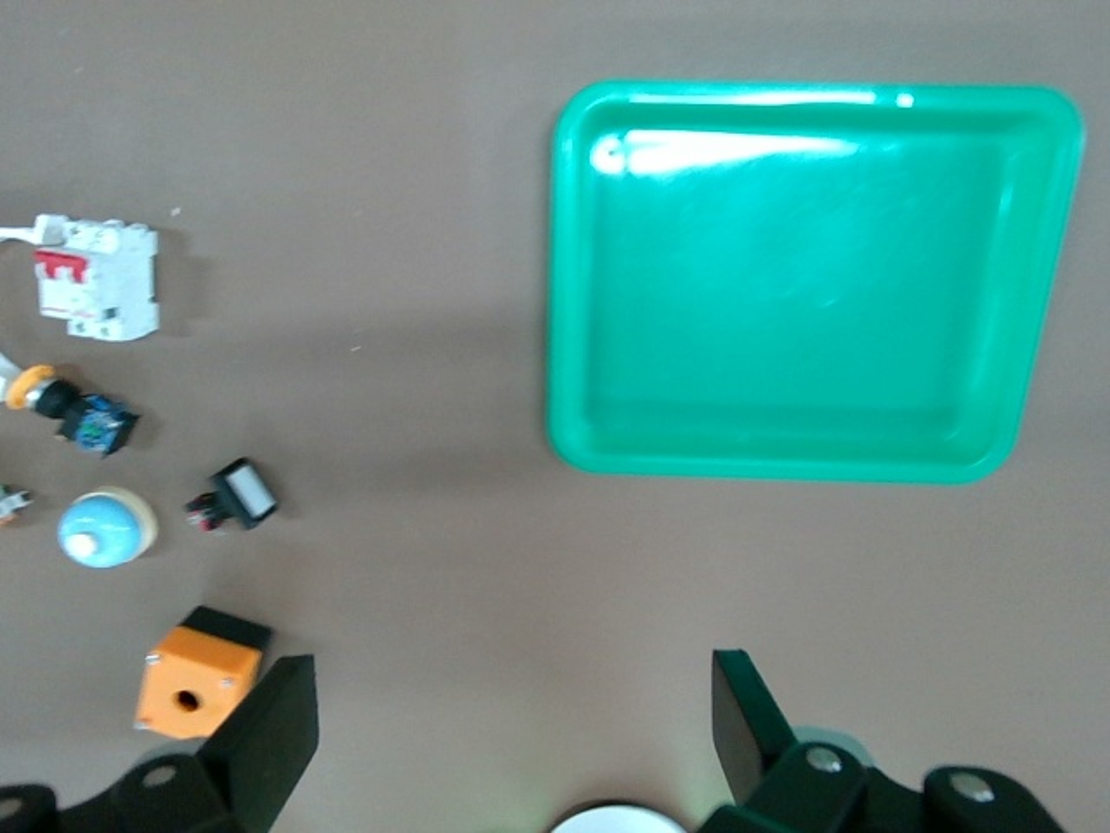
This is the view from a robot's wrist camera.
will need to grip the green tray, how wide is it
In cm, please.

33.1 centimeters.

